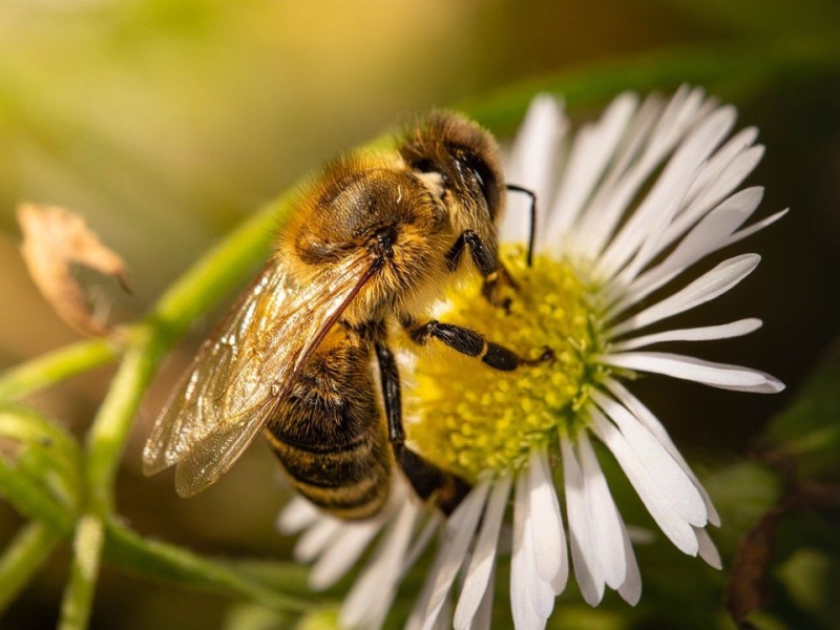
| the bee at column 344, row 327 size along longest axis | 13 mm |
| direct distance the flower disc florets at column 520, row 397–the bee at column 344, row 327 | 6 mm |
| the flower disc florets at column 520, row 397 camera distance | 49 mm |
